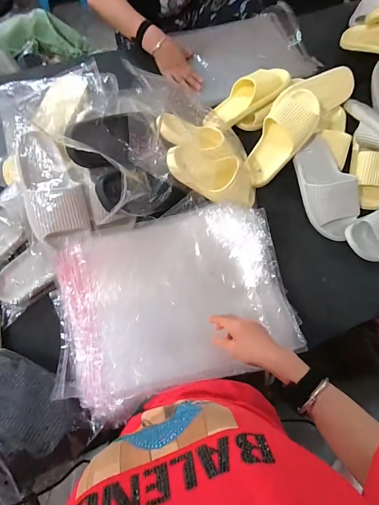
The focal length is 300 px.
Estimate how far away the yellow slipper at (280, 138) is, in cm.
72.5
